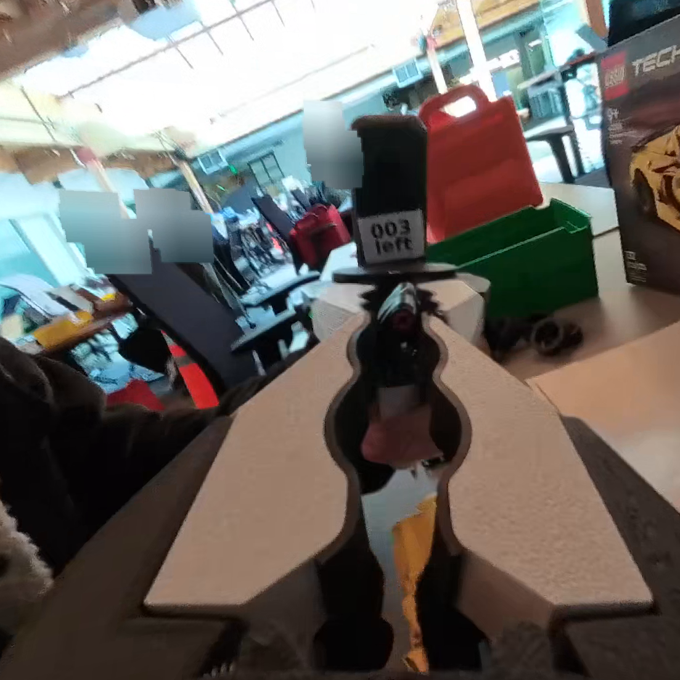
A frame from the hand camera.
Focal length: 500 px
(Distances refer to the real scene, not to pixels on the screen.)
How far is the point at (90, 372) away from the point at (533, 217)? 394.9 cm
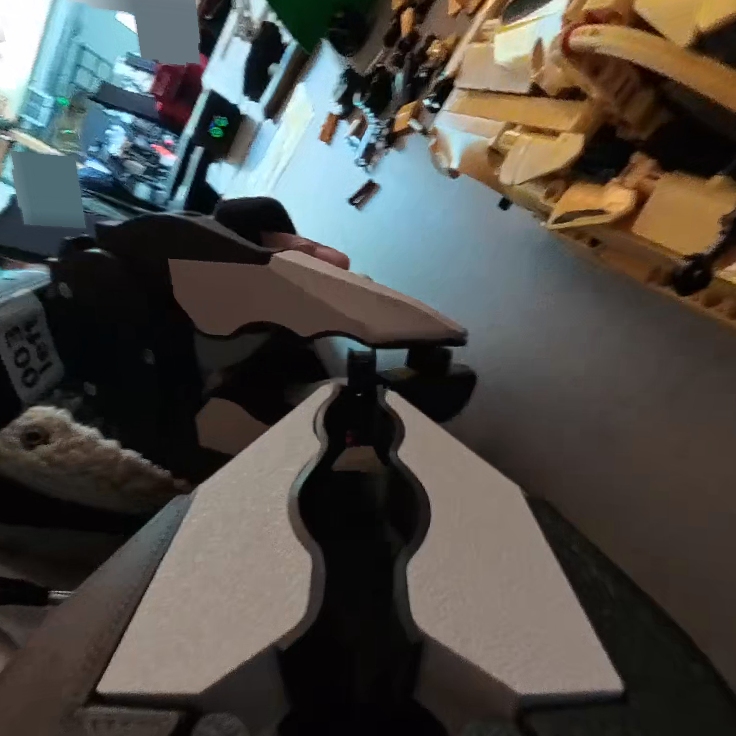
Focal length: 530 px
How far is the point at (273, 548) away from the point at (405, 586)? 2.2 cm
